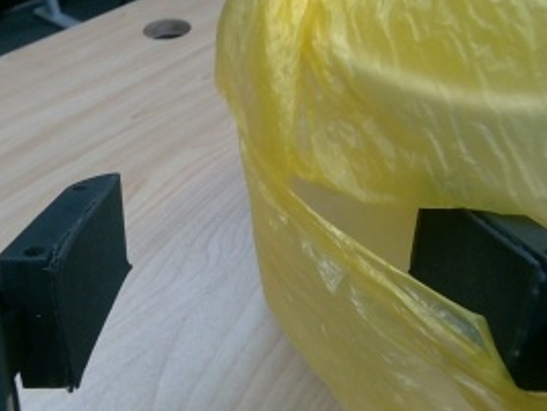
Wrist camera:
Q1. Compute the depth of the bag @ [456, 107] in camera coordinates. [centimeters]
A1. 9.2 cm

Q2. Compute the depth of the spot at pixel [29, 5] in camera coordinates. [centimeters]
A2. 192.6 cm

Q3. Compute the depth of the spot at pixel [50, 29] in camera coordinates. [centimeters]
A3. 181.6 cm

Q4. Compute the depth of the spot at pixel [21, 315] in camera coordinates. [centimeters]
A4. 6.6 cm

